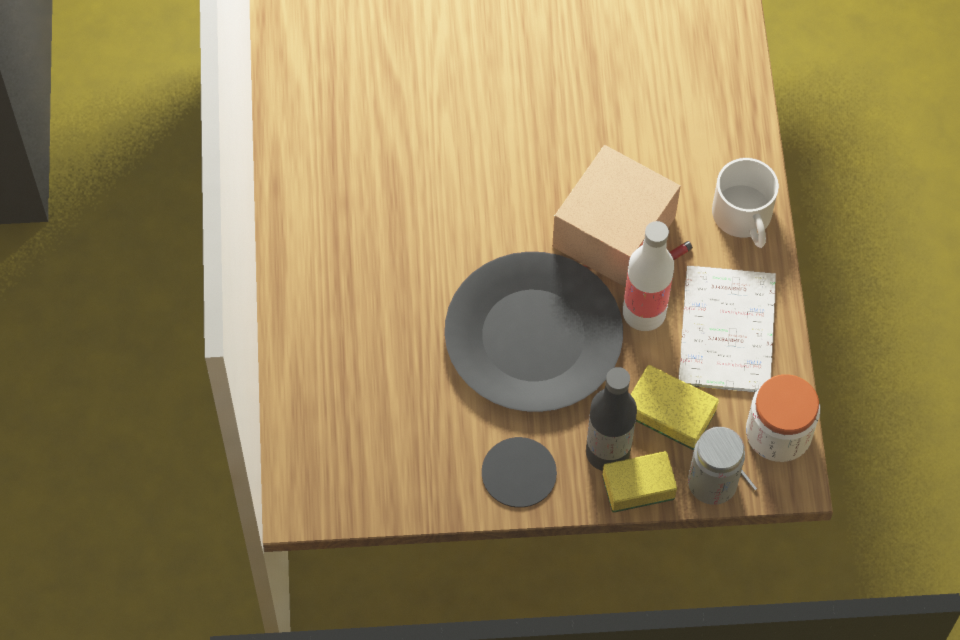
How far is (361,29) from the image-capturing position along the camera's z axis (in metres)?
3.513

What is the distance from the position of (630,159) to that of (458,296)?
11.98 inches

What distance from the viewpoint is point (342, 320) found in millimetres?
3300

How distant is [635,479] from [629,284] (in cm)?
26.3

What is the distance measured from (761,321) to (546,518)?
41.5cm

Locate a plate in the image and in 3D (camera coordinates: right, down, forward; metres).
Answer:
[533, 331], at (0.073, 0.016, 3.290)

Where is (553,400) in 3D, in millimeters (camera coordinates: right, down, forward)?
(99, 108, 3231)

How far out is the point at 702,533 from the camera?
12.568 feet

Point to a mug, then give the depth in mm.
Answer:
(745,199), 3386 mm

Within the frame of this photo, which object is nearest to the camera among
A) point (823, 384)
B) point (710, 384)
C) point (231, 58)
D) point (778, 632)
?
point (778, 632)

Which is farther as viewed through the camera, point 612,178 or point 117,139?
point 117,139

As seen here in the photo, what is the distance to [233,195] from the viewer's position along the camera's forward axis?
9.628 ft

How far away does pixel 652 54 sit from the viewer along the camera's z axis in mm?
3497

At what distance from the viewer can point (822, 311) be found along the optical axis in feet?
13.156

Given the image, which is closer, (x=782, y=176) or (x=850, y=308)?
(x=782, y=176)

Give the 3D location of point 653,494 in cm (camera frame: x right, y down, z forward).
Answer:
(22.8, 22.9, 314.9)

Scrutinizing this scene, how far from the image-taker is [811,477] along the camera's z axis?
3201 mm

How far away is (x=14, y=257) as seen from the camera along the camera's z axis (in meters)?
4.043

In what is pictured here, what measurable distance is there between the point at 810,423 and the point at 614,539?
0.760 metres
